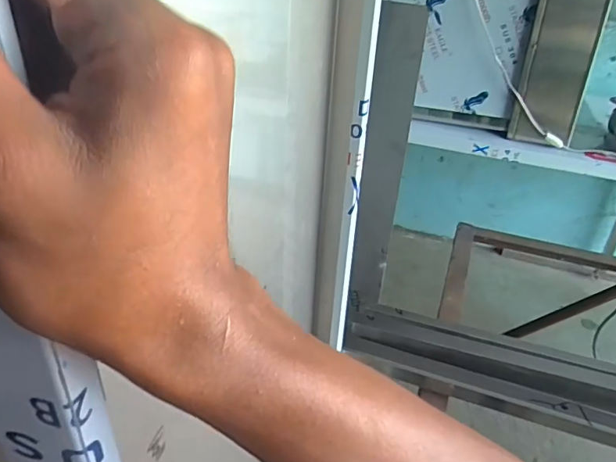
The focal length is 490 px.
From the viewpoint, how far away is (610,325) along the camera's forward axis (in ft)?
5.07

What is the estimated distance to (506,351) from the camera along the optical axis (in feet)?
2.16

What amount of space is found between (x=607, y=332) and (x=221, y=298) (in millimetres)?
1770

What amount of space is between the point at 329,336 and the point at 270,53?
37.0 centimetres

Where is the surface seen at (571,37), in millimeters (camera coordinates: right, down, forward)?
(679, -499, 1189)

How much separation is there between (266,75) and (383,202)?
0.90 meters

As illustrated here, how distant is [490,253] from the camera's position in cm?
222.5

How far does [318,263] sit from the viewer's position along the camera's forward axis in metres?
0.61

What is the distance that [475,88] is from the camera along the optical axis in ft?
4.44

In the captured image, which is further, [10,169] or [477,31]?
[477,31]

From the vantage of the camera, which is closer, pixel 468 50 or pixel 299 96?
pixel 299 96

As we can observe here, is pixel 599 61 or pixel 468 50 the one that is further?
pixel 599 61

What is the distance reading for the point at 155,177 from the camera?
118mm

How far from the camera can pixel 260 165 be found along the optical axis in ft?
1.75

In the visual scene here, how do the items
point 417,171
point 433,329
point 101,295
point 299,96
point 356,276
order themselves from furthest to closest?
point 417,171 > point 356,276 > point 433,329 > point 299,96 > point 101,295

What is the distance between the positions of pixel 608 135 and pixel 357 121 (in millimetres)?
1316

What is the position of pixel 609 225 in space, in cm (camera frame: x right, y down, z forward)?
(133.5, -2.4, 205.0)

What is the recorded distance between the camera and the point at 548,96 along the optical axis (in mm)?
1277

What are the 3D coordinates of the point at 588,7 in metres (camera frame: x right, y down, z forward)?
(0.696, -0.556, 1.143)

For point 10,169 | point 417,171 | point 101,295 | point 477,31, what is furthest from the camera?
point 417,171

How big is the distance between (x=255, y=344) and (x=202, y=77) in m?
0.08

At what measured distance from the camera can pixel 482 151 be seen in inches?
52.58

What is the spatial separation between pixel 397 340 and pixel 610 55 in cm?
176.2
